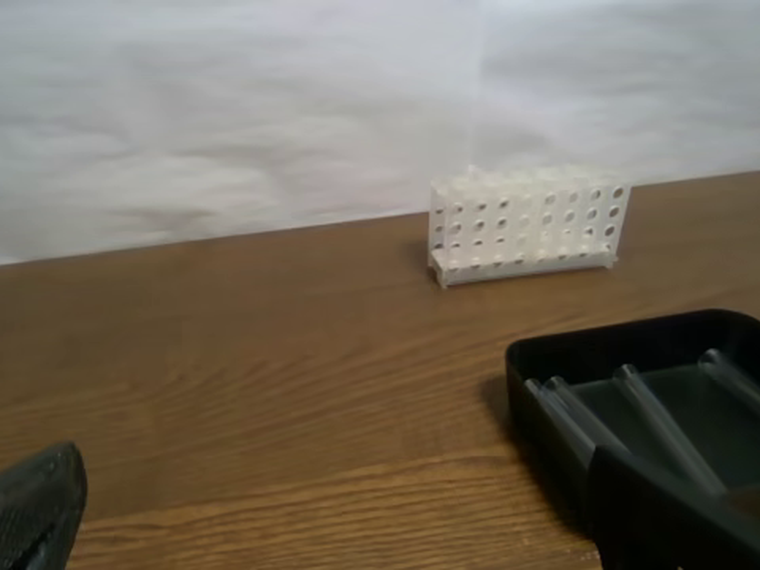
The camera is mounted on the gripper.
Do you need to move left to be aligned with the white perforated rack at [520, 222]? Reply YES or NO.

NO.

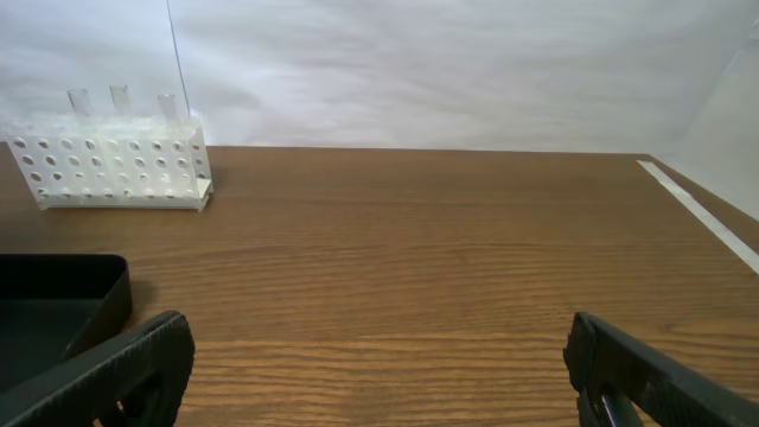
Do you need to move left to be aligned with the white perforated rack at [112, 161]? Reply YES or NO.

YES.

